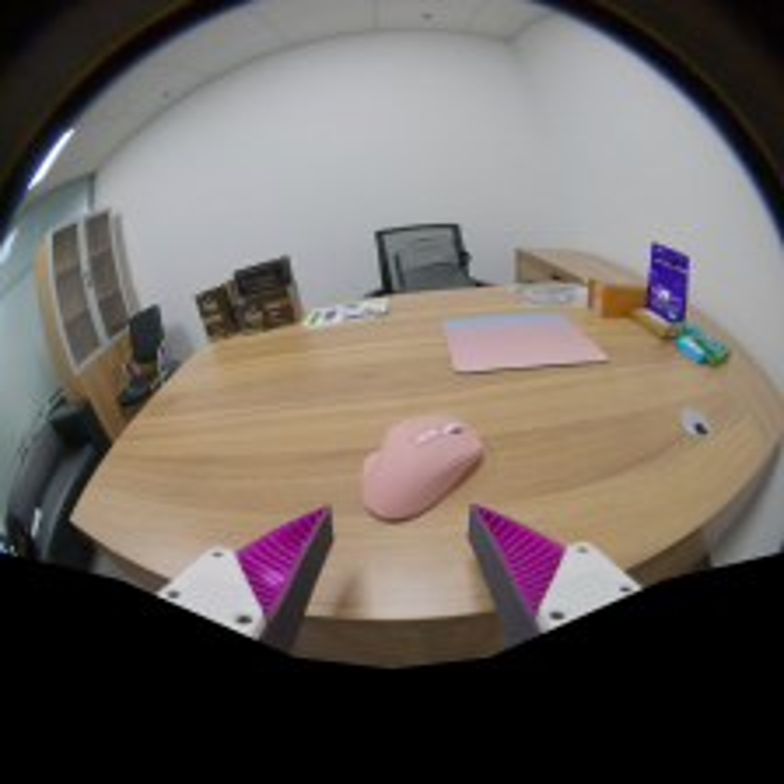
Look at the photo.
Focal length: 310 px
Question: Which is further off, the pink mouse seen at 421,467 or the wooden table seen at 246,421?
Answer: wooden table

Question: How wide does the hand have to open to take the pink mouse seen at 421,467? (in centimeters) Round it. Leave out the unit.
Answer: 8

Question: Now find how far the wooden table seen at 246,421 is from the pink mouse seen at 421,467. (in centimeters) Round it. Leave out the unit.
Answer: 27

